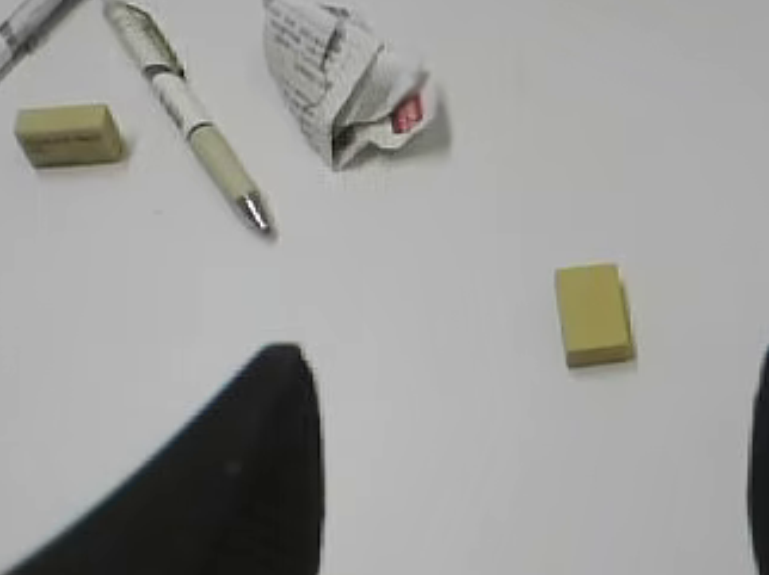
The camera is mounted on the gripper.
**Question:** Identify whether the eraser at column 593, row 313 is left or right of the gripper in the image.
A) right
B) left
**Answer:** A) right

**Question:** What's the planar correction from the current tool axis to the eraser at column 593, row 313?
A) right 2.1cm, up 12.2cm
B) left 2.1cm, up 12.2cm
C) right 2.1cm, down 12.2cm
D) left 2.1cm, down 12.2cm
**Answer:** C) right 2.1cm, down 12.2cm

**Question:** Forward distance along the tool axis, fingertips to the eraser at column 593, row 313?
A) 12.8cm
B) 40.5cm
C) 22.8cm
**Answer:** C) 22.8cm

